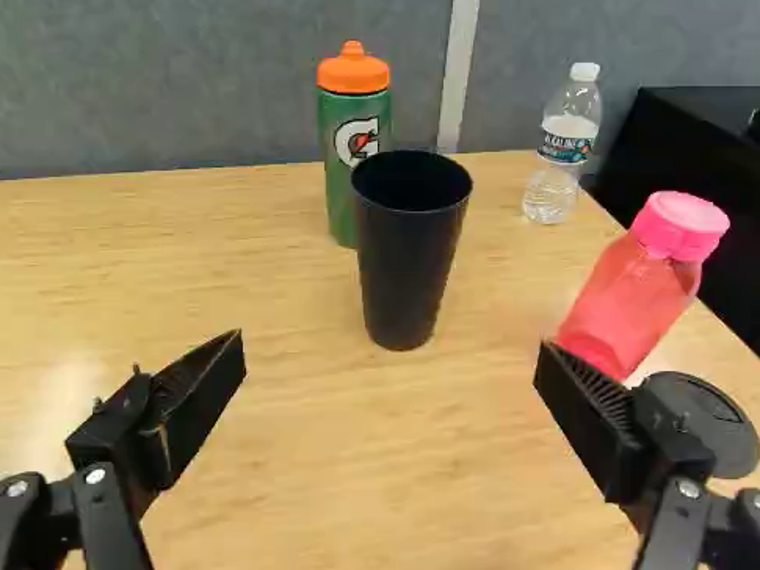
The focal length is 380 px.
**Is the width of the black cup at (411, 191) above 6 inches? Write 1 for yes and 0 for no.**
0

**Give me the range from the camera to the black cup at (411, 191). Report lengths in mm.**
Approx. 325 millimeters

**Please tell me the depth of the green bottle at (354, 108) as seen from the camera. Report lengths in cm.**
Approx. 35.4 centimeters

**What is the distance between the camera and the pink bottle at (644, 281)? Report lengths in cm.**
Approx. 25.9 centimeters

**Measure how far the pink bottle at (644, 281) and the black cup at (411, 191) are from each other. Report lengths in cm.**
Approx. 18.7 centimeters

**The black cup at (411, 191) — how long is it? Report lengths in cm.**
Approx. 17.8 centimeters

